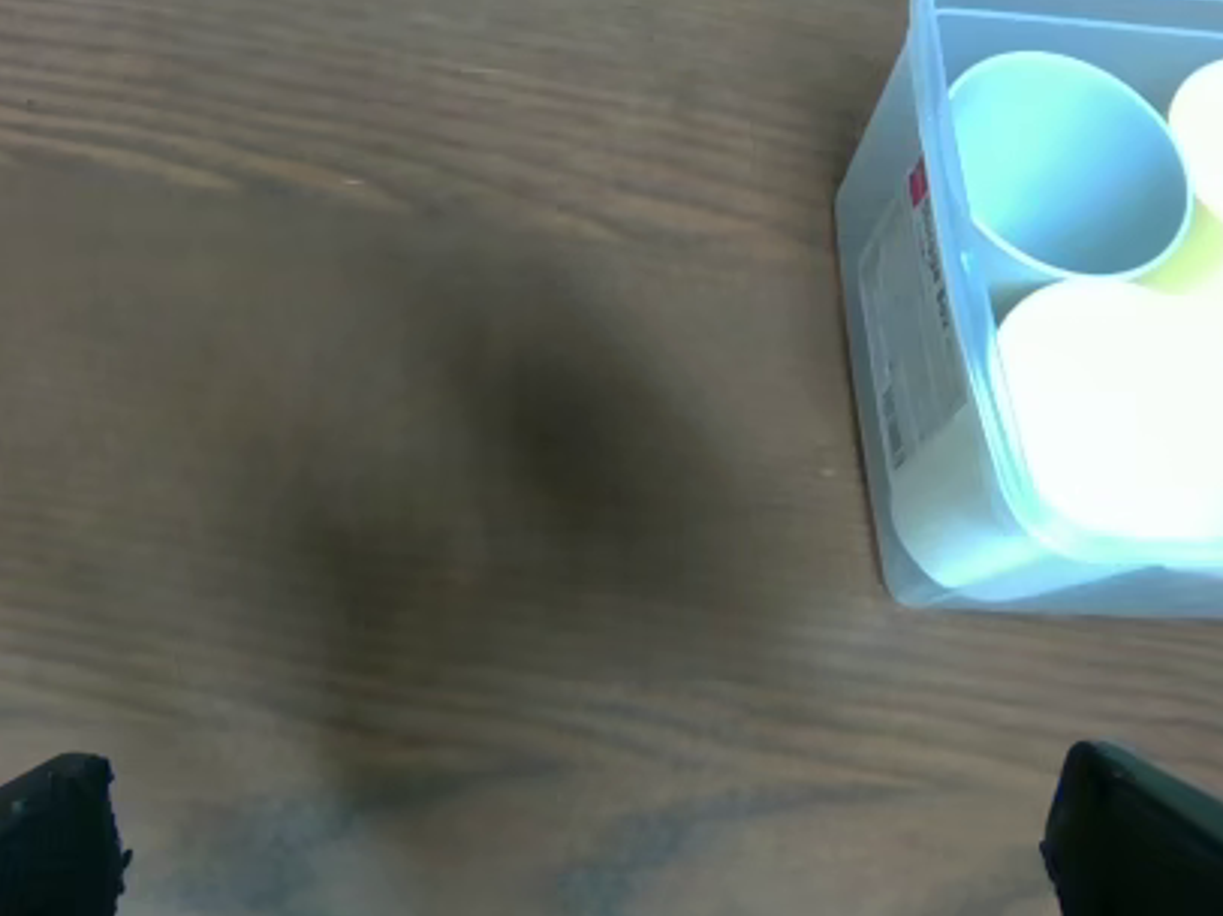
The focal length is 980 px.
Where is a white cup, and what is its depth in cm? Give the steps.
Position in the image: (1137, 405)
Edges: (1028, 298), (1114, 571)
Apparent size = sqrt((1114 - 1028)^2 + (571 - 298)^2) = 286 px
True size: about 7.3 cm
Distance = focal length * true size / apparent size = 980 * 7.3 / 286 = 25.0 cm
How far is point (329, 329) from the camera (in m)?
0.326
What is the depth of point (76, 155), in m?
0.341
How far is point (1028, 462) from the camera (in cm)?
22.2
